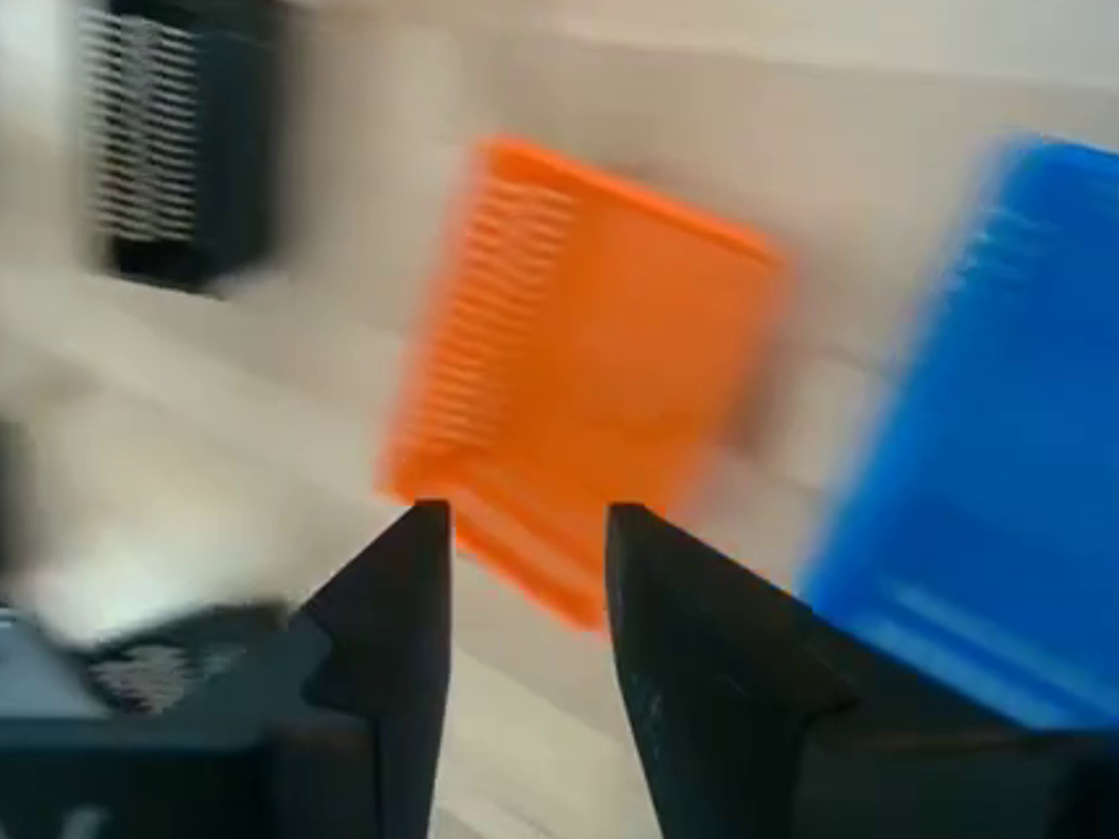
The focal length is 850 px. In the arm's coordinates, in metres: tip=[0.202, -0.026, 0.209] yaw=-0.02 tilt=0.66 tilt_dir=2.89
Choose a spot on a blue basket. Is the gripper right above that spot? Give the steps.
Blue basket: at (1060, 557)
Spot straight below the gripper: (883, 335)
Offset right in the image ≈ 0.057 m
Offset up in the image ≈ -0.065 m
Image right, in the arm's axes = (cos(yaw), sin(yaw)) = (cos(-0.02), sin(-0.02)) = (1.000, -0.020)
Image up, in the arm's axes = (-sin(yaw), cos(yaw)) = (0.020, 1.000)
Move = offset right × image right + offset up × image up = 0.057 × (1.000, -0.020) + (-0.065) × (0.020, 1.000) = (0.056, -0.066) m
Goal = tip + move = (0.202, -0.026) + (0.056, -0.066) = (0.258, -0.092) m
Distance to move = √(0.056² + (-0.066)²) = 0.087 m
Lined up (within 0.02 m)? 0.087 ≥ 0.02, so no
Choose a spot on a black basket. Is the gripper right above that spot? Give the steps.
Black basket: at (184, 24)
Spot straight below the gripper: (883, 335)
Offset right in the image ≈ -0.318 m
Offset up in the image ≈ 0.128 m
Image right, in the arm's axes = (cos(yaw), sin(yaw)) = (cos(-0.02), sin(-0.02)) = (1.000, -0.020)
Image up, in the arm's axes = (-sin(yaw), cos(yaw)) = (0.020, 1.000)
Move = offset right × image right + offset up × image up = -0.318 × (1.000, -0.020) + 0.128 × (0.020, 1.000) = (-0.315, 0.134) m
Goal = tip + move = (0.202, -0.026) + (-0.315, 0.134) = (-0.113, 0.108) m
Distance to move = √((-0.315)² + 0.134²) = 0.342 m
Lined up (within 0.02 m)? 0.342 ≥ 0.02, so no
